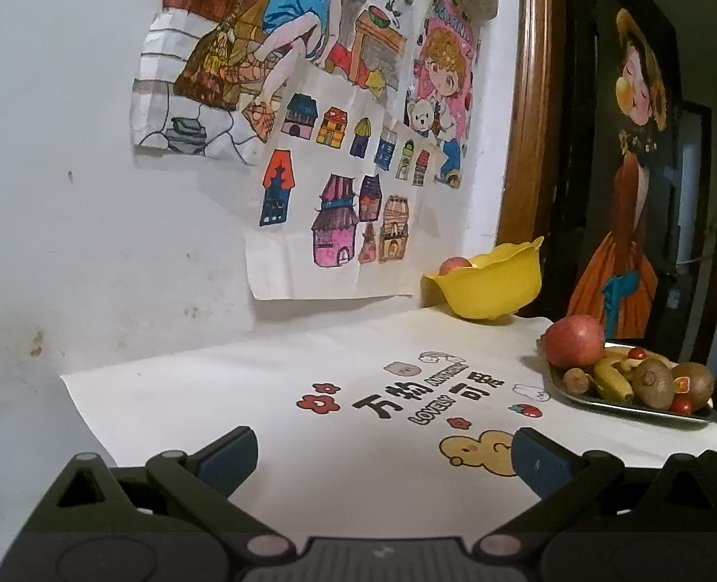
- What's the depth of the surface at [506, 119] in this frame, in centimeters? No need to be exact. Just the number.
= 78
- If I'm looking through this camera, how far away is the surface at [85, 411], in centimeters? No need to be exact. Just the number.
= 20
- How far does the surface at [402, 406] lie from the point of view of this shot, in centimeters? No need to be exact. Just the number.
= 30
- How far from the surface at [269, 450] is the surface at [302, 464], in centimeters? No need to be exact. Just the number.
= 2
